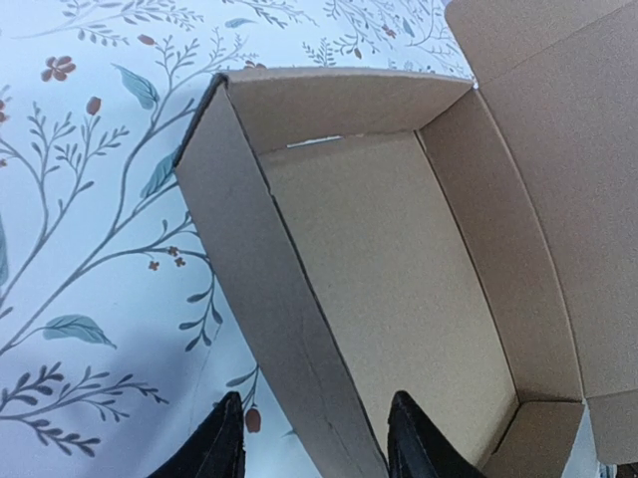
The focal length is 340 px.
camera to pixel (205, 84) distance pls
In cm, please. 15.3
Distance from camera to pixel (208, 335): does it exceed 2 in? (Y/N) Y
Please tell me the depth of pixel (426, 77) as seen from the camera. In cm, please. 15.1
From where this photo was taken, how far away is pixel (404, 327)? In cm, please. 17.8
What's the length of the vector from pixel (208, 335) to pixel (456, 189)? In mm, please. 191
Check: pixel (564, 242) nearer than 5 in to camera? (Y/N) N
